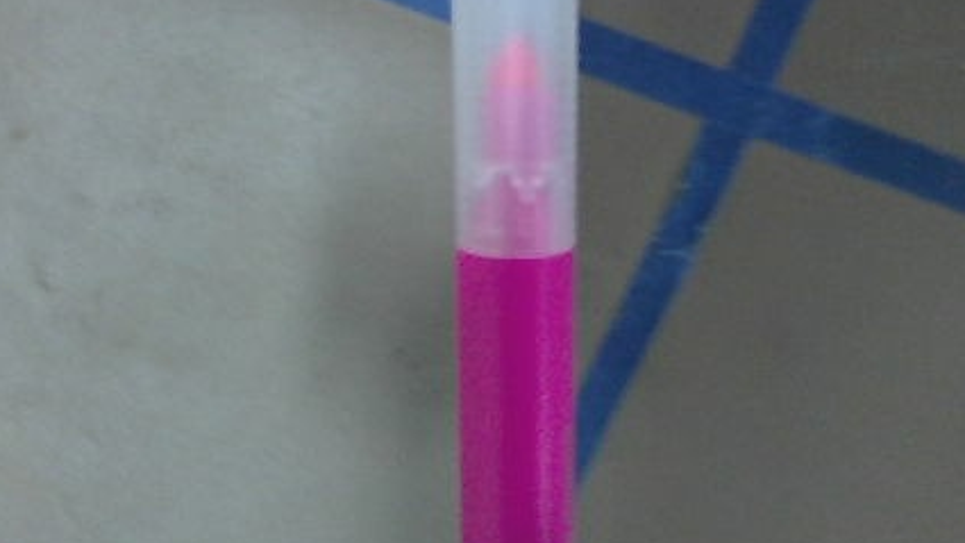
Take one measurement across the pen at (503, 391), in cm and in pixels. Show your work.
Physical size ≈ 1.5 cm
Endpoints: (459, 391), (571, 391)
Size in the image = 571 − 459 = 112 px
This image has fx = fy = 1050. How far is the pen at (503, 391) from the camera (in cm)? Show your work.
Distance = focal length × physical size / size in the image = 1050 × 1.5 / 112 = 14.1 cm
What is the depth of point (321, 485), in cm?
23.3
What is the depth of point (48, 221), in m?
0.213
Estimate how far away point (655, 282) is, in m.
0.219
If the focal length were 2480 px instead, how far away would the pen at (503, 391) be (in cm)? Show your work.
Distance = focal length × physical size / size in the image = 2480 × 1.5 / 112 = 33.2 cm
